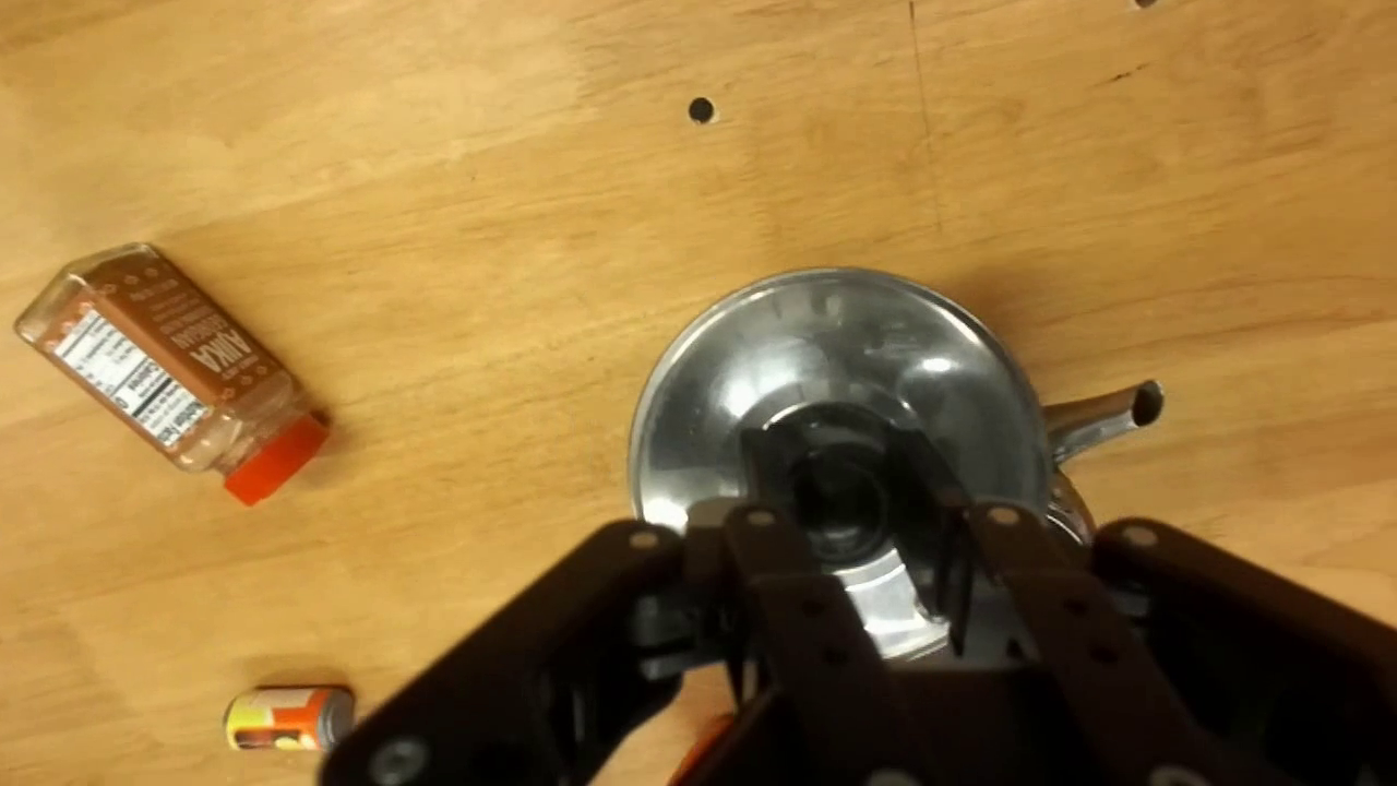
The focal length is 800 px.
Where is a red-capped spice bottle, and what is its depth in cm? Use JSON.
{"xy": [175, 355], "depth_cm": 30.1}
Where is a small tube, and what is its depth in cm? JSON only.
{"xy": [286, 718], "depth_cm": 39.6}
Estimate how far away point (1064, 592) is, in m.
0.101
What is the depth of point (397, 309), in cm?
33.4
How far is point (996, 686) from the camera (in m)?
0.093
